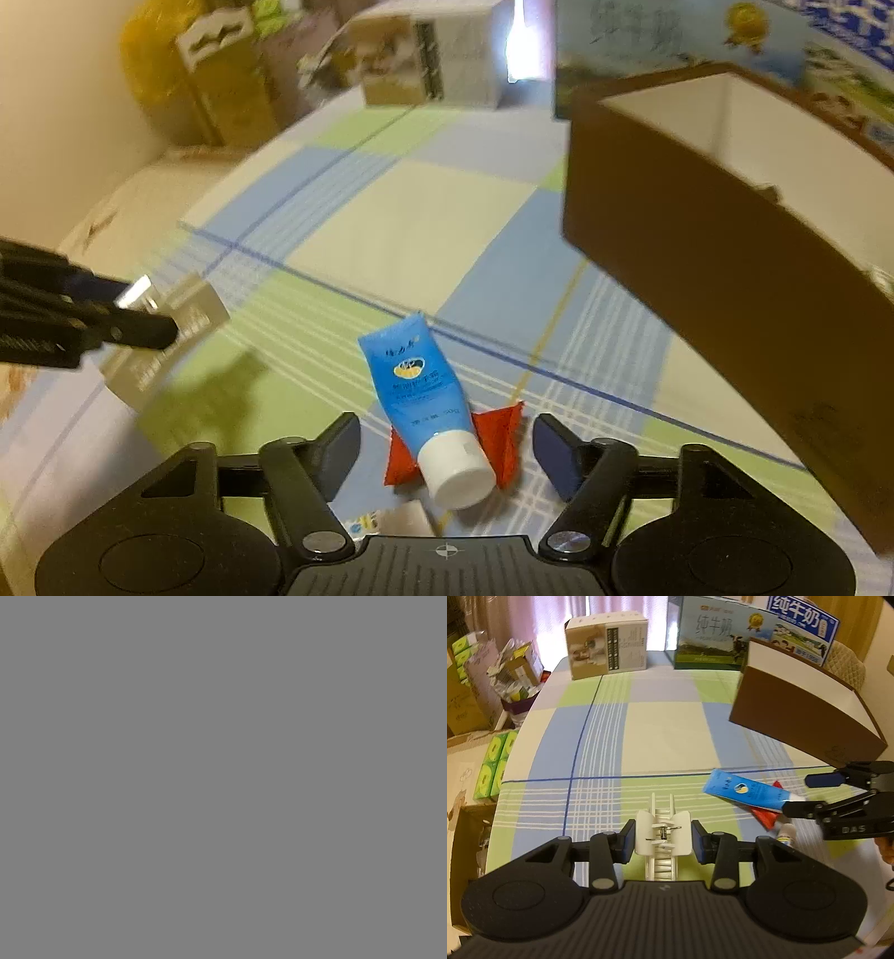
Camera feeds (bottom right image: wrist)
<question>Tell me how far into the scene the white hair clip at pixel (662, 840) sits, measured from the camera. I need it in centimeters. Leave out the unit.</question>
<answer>14.4</answer>
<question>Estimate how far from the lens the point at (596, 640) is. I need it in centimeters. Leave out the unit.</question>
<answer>36.2</answer>
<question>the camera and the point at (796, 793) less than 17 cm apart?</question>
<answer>no</answer>
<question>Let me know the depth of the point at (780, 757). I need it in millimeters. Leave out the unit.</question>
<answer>331</answer>
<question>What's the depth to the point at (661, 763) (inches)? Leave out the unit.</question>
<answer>12.0</answer>
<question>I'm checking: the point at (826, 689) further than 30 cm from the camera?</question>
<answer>yes</answer>
